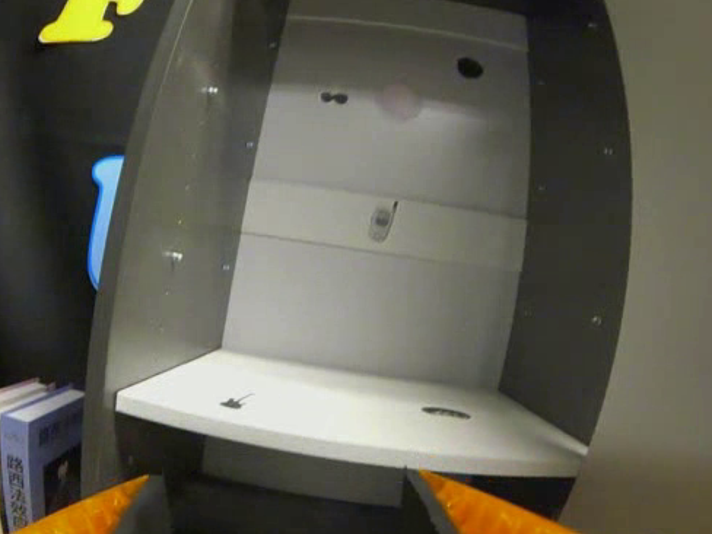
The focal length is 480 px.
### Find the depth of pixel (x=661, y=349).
Maybe 24.6 centimeters.

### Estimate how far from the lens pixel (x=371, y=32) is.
Looks like 60.4 centimeters.

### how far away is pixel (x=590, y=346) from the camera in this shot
It's roughly 36.5 centimeters from the lens.

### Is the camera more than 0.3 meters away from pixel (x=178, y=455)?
Yes

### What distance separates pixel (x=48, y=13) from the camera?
The camera is 72.1 centimeters from pixel (x=48, y=13).

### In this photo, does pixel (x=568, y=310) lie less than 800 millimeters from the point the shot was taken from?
Yes

